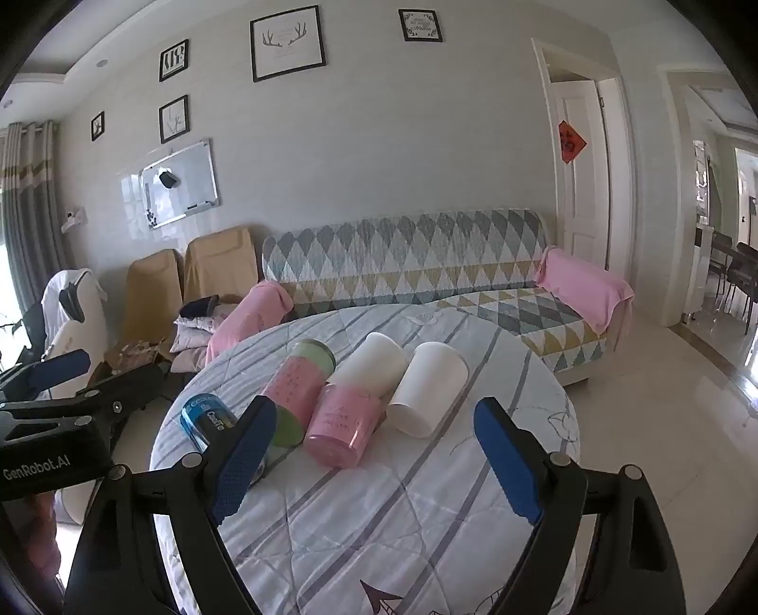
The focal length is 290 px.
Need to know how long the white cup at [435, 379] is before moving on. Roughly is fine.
About 10 centimetres.
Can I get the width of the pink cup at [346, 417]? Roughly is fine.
About 6 centimetres.
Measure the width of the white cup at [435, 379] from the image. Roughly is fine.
About 6 centimetres.
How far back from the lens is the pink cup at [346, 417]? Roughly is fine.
About 26 centimetres.
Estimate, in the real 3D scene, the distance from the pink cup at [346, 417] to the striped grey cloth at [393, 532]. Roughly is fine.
About 11 centimetres.
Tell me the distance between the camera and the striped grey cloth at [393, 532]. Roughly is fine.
About 19 centimetres.
